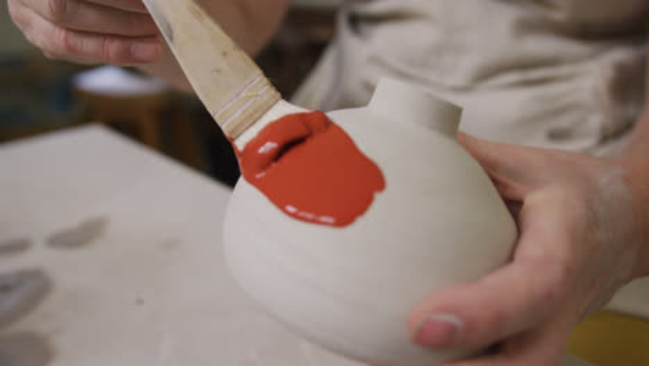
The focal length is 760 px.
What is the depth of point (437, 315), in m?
0.240
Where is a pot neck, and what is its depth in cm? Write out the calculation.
Location: (415, 107)
Edges: (375, 92), (458, 122)
Apparent size = √((458 − 375)² + (122 − 92)²) = 88 px
Actual size ≈ 3.3 cm
Depth = focal length × actual size ÷ apparent size = 760 × 3.3 ÷ 88 = 28.5 cm
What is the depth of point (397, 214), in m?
0.257
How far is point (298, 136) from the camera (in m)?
0.277
